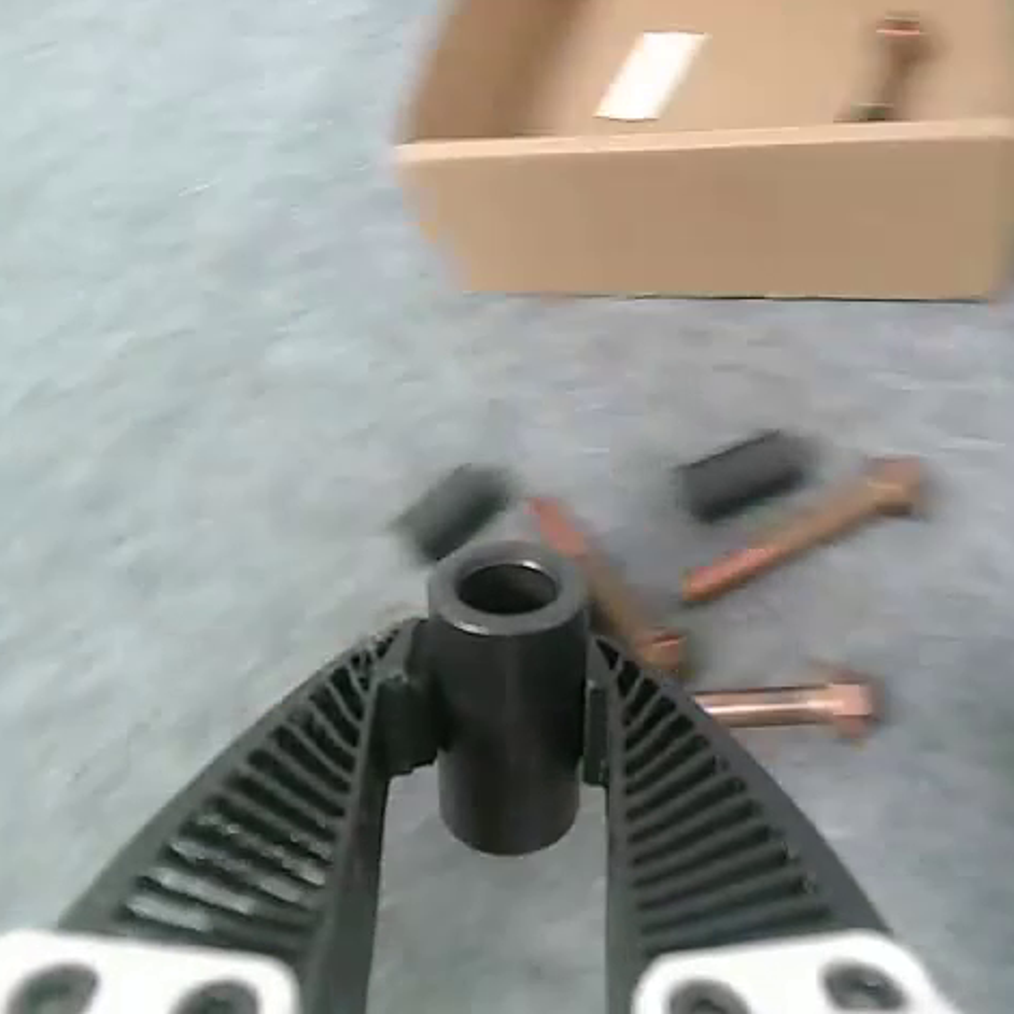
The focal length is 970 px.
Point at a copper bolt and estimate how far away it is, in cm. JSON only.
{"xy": [892, 485], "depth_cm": 26.9}
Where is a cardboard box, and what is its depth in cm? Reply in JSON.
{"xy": [739, 194], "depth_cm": 28.6}
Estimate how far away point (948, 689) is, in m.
0.252
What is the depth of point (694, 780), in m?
0.104
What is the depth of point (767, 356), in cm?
31.6
